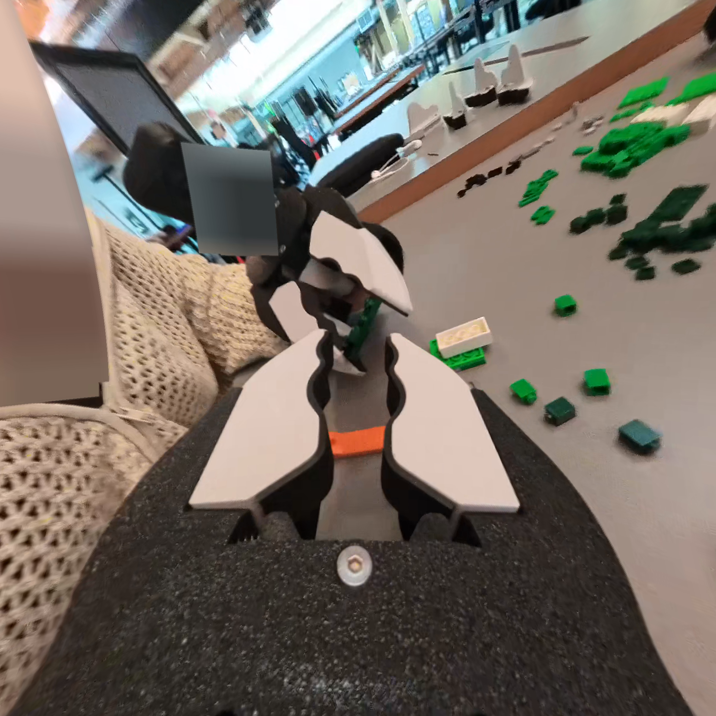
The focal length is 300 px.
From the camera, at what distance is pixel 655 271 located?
0.169 metres

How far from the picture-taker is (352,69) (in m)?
4.319

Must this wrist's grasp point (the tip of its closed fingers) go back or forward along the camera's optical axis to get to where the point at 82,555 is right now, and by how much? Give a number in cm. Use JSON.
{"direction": "forward", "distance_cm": 2.5}

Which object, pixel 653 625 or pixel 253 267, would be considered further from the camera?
pixel 253 267

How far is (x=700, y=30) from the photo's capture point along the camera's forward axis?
13.09 inches

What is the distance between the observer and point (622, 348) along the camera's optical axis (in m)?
0.151

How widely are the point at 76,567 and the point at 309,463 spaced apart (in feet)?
0.635

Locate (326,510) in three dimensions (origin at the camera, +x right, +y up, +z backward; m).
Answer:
(-0.019, -0.090, -0.178)

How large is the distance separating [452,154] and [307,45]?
233.15 inches

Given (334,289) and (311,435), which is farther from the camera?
(334,289)

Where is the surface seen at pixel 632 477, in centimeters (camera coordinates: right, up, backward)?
(10.7, -4.6, -11.7)

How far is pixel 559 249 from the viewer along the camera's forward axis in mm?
221

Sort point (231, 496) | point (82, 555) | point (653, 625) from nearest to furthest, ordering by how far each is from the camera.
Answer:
1. point (231, 496)
2. point (653, 625)
3. point (82, 555)

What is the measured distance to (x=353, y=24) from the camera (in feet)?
13.906

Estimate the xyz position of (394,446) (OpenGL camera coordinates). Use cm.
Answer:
(0.9, -2.2, -7.5)

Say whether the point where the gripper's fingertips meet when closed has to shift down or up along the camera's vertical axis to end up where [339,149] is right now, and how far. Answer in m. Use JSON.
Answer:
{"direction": "up", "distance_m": 0.749}

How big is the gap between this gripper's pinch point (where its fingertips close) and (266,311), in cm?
9.6

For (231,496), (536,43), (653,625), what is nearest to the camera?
(231,496)

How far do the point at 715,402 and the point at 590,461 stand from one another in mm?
51

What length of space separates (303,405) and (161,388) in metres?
0.222

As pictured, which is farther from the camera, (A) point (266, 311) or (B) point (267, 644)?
(A) point (266, 311)

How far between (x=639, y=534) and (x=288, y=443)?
5.00 inches

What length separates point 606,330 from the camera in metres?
0.162

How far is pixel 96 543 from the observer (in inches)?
6.94

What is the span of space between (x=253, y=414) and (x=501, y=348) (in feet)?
0.529

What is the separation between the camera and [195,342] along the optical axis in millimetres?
333

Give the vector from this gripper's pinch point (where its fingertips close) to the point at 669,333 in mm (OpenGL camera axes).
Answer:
(150, 2, -1)
